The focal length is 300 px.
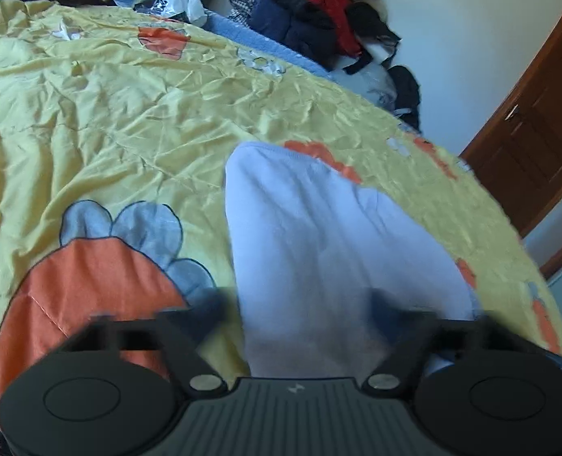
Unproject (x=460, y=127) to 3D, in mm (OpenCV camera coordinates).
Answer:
(1220, -689, 1738)

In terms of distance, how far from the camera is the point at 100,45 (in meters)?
0.27

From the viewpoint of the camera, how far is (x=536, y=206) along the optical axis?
5.629ft

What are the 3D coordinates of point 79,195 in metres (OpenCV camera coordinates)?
(-0.122, -0.018, 0.153)

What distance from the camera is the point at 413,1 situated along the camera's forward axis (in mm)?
1419

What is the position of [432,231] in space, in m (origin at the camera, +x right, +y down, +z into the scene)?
(0.186, 0.005, 0.341)

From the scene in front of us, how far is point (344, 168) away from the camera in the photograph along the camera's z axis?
33.1 cm

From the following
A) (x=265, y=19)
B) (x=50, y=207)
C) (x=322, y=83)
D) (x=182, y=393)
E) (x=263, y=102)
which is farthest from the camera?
(x=265, y=19)

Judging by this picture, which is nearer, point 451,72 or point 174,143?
point 174,143

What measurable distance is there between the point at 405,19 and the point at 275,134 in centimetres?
191.6

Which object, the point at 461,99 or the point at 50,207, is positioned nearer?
the point at 50,207

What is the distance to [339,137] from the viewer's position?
1.297 ft

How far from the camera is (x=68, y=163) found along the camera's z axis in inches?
6.34

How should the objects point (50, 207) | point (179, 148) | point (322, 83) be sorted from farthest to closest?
point (322, 83)
point (179, 148)
point (50, 207)

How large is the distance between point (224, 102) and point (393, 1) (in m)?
1.93

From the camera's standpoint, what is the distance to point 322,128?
0.39 metres

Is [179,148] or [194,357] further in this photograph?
[179,148]

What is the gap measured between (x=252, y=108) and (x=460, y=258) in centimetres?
31.1

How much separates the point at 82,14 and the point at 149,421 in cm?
57.2

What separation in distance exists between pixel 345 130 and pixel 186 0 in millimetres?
500

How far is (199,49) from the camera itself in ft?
1.35

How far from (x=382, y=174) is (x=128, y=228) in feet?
1.05

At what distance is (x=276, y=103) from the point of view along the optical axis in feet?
1.24
